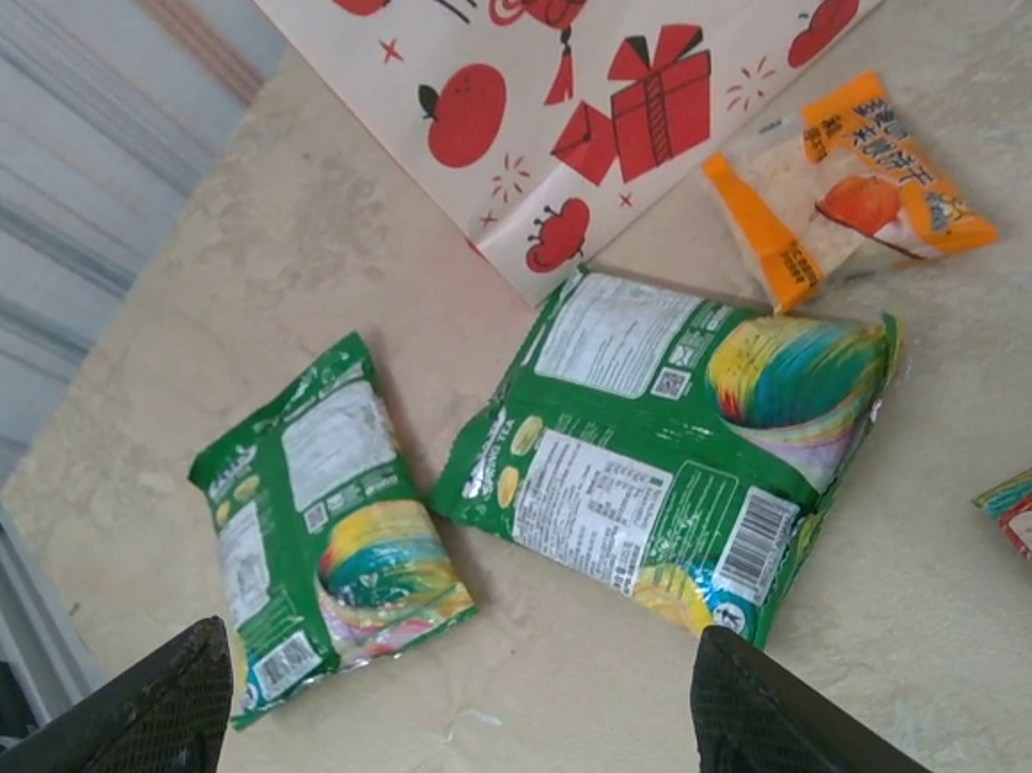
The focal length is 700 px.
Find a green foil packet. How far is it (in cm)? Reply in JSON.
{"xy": [692, 446], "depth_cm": 25.0}
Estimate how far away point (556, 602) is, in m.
0.289
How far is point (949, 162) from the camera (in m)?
0.271
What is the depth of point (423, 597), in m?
0.305
